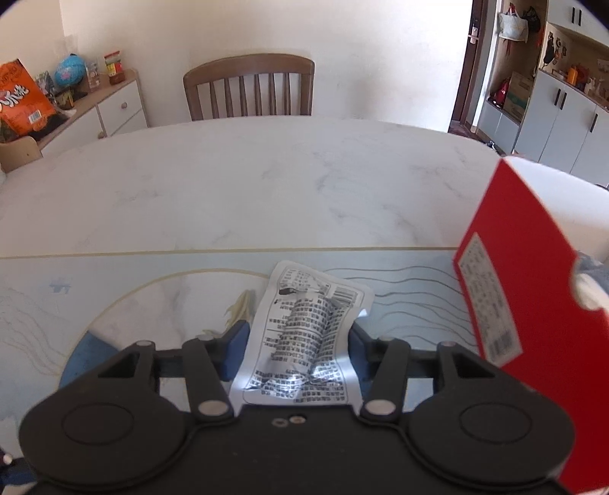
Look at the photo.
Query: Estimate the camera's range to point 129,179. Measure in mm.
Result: 317 mm
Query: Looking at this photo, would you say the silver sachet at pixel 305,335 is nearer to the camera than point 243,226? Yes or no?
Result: yes
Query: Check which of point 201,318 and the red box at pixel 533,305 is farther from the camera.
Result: point 201,318
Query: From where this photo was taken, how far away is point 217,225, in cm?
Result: 25.5 cm
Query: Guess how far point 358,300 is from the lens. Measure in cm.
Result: 15.5 cm
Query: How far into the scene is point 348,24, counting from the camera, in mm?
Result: 726 mm
